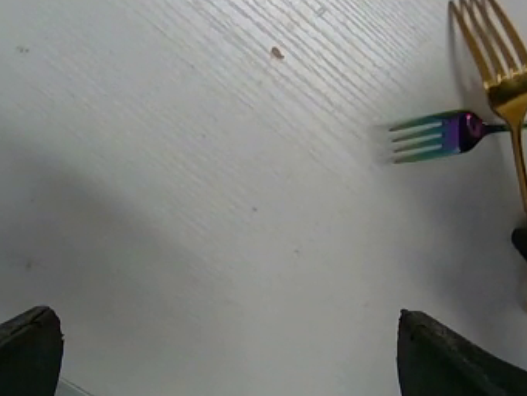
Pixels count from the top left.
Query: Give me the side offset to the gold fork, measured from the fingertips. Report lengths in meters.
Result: Something like 0.144 meters to the right.
